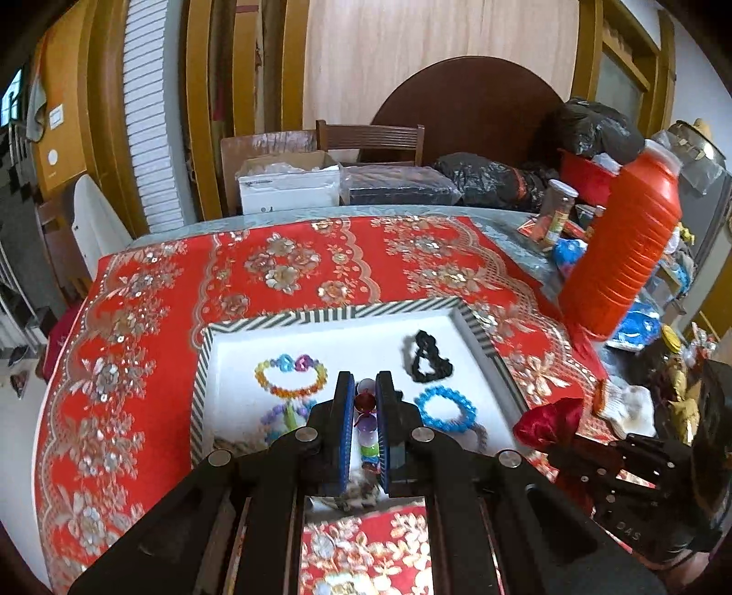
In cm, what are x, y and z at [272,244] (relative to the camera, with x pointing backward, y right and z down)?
(-49.6, -17.4, -11.8)

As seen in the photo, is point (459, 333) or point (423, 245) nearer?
point (459, 333)

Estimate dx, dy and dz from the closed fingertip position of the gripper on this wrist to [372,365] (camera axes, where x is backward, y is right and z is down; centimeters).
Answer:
(-19.1, 0.7, 3.2)

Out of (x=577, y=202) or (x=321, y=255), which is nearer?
(x=321, y=255)

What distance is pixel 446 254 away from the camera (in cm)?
51.4

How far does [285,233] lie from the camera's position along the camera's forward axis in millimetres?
521

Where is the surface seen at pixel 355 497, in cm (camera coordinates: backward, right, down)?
(-19.9, -0.9, 16.0)

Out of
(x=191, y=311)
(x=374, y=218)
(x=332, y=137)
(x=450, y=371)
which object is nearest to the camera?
(x=450, y=371)

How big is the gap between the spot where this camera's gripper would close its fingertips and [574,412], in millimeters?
165

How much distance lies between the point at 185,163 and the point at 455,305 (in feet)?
3.95

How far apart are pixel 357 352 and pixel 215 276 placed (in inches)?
10.86

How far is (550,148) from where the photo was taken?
1.03 m

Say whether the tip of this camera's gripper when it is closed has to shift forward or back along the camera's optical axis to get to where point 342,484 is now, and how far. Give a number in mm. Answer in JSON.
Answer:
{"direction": "back", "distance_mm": 61}

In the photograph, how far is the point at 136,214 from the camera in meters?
0.83

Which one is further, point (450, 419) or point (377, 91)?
point (377, 91)

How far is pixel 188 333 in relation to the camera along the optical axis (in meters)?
0.33

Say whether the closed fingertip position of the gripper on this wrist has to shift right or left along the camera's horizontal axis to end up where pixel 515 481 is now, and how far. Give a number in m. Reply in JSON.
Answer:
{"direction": "right", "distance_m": 0.038}

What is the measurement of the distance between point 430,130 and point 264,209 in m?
0.79

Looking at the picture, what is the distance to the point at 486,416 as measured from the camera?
11.00 inches

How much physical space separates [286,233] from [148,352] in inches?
13.19

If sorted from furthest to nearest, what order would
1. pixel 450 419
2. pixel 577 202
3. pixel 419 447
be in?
1. pixel 577 202
2. pixel 450 419
3. pixel 419 447

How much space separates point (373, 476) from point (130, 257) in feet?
1.99

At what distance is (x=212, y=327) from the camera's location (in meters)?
0.30

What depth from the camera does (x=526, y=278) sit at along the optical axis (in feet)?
1.53

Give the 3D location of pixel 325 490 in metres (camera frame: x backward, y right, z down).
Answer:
(-0.068, -0.012, 0.052)

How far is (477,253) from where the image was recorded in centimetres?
52.9

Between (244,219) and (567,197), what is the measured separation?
2.350 feet
